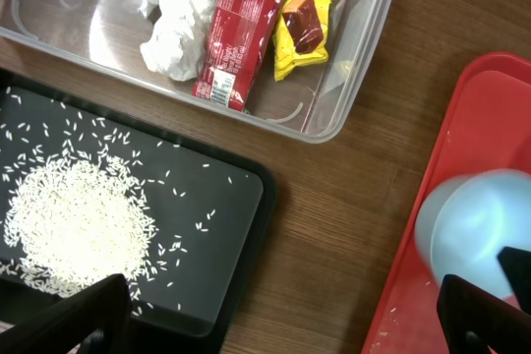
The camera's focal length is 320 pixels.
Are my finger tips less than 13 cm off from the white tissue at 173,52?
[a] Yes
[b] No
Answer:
b
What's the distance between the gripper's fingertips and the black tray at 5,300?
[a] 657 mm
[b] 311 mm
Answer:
b
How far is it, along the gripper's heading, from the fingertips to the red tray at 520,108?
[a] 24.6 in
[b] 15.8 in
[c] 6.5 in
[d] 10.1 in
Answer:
d
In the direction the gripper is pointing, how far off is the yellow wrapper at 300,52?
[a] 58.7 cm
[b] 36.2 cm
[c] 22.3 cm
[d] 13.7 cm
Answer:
c
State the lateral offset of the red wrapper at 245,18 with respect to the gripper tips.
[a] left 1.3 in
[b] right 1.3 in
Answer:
a
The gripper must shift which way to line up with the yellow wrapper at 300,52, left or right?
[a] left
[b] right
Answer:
b
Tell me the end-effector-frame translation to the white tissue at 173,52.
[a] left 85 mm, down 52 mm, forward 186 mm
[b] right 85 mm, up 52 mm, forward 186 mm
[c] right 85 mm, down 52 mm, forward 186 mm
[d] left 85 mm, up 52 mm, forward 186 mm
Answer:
d
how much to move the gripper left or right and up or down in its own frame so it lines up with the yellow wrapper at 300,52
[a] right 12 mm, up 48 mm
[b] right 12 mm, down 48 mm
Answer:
a
